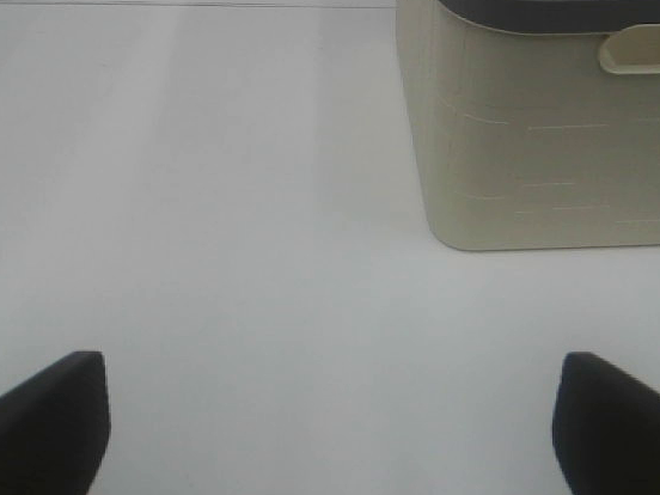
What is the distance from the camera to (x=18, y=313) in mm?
426

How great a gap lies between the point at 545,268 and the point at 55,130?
0.446 metres

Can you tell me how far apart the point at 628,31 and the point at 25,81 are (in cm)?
55.0

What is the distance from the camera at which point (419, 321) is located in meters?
0.421

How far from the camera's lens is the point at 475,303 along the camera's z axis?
0.430 m

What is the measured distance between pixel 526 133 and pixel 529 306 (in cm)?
13.3

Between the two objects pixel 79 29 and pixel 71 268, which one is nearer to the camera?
pixel 71 268

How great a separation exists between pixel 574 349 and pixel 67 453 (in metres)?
0.368

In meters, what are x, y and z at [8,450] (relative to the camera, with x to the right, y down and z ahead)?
(-0.045, 0.029, 0.086)

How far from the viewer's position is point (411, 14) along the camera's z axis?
46.9 cm

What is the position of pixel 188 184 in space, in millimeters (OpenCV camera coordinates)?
(-120, -53, 509)

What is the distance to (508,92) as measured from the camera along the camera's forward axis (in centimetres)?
33.2

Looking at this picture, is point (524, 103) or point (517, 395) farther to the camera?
point (517, 395)

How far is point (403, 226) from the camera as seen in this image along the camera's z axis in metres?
0.478

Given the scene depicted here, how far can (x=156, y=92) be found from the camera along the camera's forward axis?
594mm

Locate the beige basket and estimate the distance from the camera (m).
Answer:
(560, 128), 0.352 m

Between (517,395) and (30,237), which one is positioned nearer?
(517,395)

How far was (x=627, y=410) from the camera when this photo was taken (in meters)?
0.097
